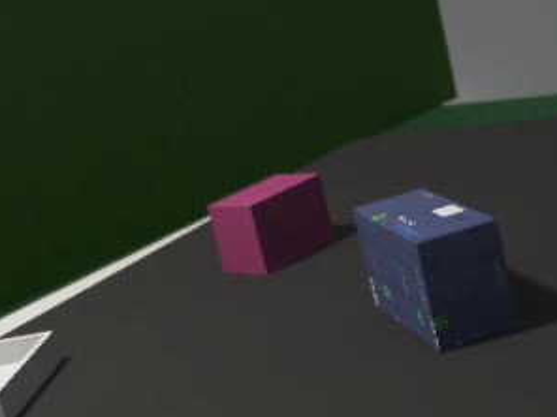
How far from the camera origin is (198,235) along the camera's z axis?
695 millimetres

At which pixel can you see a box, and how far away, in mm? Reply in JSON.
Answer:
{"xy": [437, 267], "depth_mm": 438}

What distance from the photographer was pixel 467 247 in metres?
0.439

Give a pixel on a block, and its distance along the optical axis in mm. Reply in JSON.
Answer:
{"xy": [271, 224], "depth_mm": 590}

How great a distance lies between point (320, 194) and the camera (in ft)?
2.012

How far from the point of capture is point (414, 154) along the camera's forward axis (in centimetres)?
76.2
